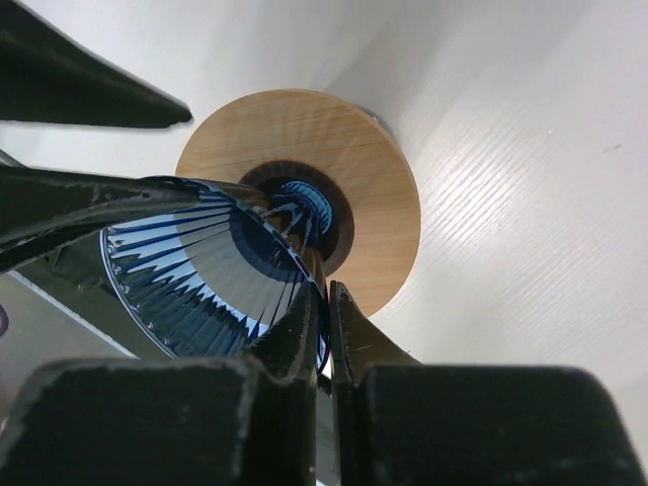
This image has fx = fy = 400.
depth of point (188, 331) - 18.0 centimeters.
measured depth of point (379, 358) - 7.9 centimeters.
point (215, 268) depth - 19.0 centimeters.
